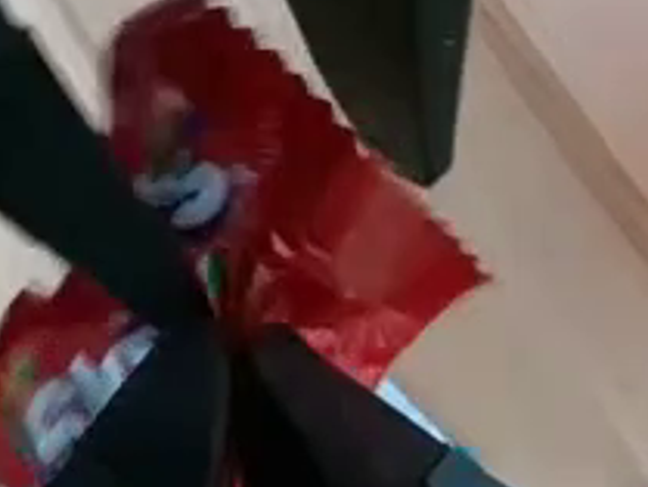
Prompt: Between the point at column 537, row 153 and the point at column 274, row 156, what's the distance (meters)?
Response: ~0.221 m.

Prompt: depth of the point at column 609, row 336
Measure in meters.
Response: ~0.310 m.

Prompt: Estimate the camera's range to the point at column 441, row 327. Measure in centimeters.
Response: ~31.2 cm.

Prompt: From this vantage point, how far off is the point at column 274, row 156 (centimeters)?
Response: ~11.0 cm.

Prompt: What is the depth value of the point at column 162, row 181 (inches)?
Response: ~4.3 in.

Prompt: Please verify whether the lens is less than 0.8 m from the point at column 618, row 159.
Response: Yes.

